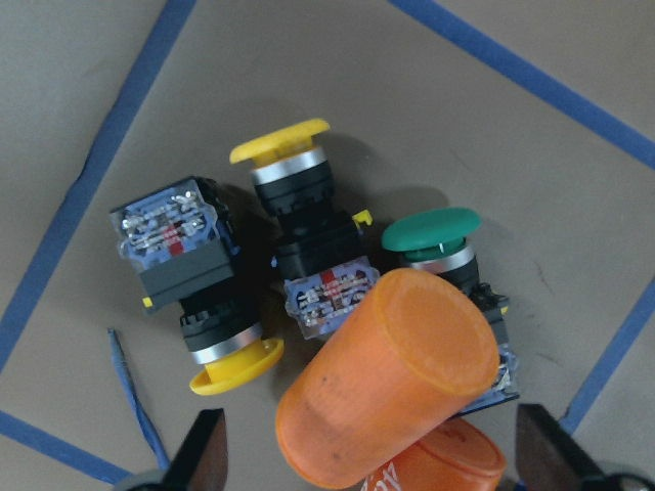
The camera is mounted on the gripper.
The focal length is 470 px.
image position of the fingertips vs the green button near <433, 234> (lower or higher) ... lower
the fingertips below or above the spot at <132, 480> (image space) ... above
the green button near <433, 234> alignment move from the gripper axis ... 2.5 cm right, 6.0 cm up
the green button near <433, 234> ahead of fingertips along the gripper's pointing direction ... 1.9 cm
